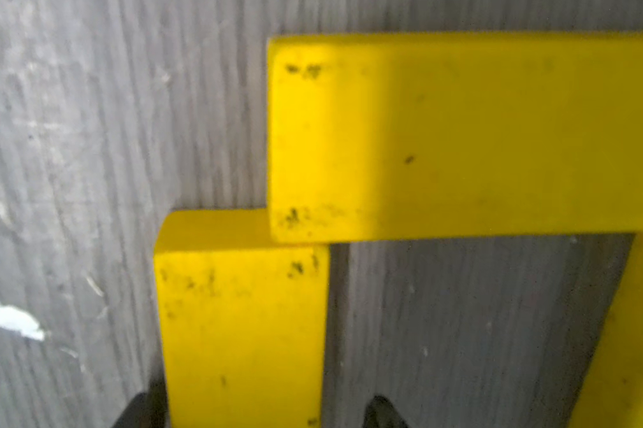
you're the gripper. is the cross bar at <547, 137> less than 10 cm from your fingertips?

yes

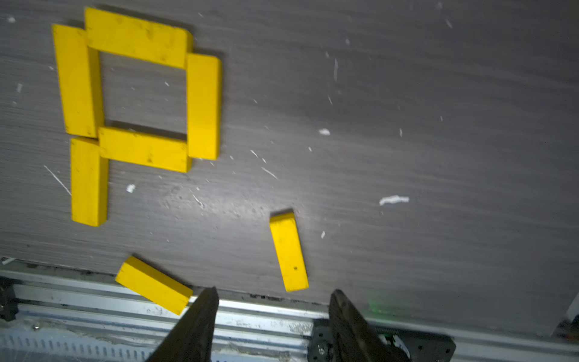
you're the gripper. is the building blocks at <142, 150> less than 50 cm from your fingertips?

yes

